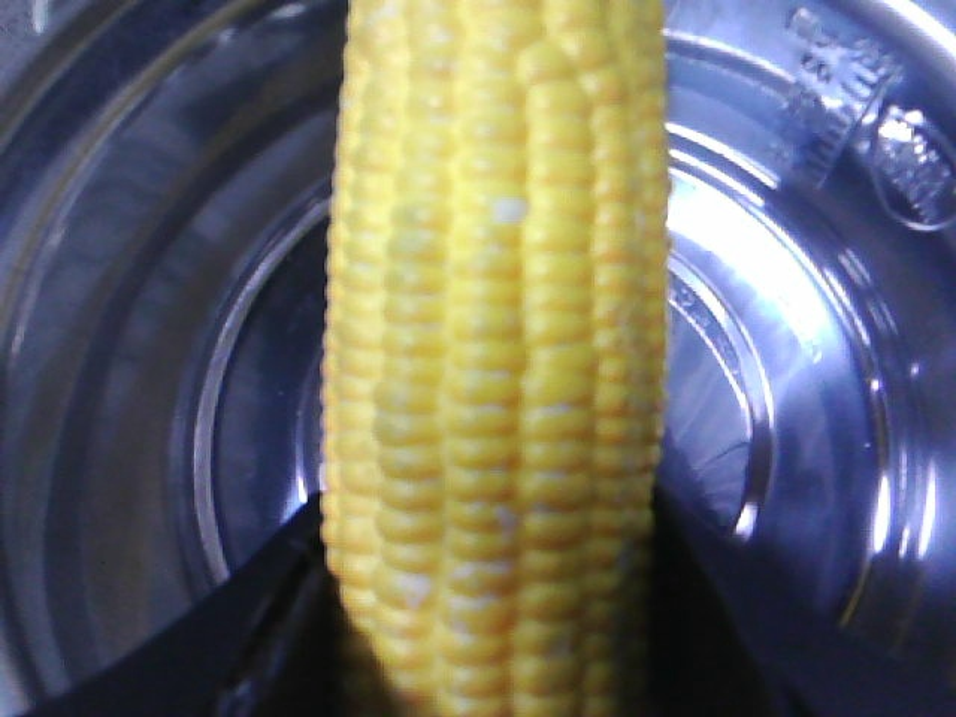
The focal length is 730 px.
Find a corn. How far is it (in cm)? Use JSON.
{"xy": [493, 369], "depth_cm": 7.7}
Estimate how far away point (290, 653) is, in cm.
7.4
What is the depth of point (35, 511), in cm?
15.2
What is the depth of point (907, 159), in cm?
16.2
